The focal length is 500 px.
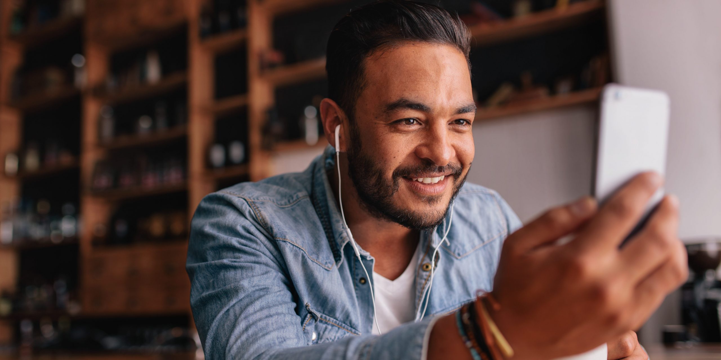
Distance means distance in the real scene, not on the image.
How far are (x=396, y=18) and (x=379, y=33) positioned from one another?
0.06 metres

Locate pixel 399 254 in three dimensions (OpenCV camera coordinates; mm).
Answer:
(109, 207, 1381)

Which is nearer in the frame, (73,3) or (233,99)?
(233,99)

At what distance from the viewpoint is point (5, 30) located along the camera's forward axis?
492 cm

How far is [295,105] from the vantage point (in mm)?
3838

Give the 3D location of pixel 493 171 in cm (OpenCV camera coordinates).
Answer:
(82, -5, 308)

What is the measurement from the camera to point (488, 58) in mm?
3240

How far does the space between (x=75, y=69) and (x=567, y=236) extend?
16.6 ft

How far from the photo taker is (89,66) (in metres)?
4.34

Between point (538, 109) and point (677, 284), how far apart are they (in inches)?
103

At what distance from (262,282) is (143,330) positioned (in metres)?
3.31

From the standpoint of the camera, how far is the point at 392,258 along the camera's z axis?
1371mm

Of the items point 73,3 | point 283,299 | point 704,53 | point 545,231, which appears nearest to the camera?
point 545,231

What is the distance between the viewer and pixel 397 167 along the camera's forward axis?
3.76ft

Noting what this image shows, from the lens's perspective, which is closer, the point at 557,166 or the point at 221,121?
the point at 557,166

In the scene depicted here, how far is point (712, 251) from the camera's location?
215cm

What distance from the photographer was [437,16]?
127 cm

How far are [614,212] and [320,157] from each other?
104 centimetres

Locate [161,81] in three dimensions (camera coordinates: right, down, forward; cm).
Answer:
(-162, -81, 406)

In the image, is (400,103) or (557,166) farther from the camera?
(557,166)

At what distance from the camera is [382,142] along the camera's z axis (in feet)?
3.77

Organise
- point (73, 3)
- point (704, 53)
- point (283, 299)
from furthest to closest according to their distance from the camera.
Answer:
point (73, 3), point (704, 53), point (283, 299)

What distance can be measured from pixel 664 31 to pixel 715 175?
31.9 inches
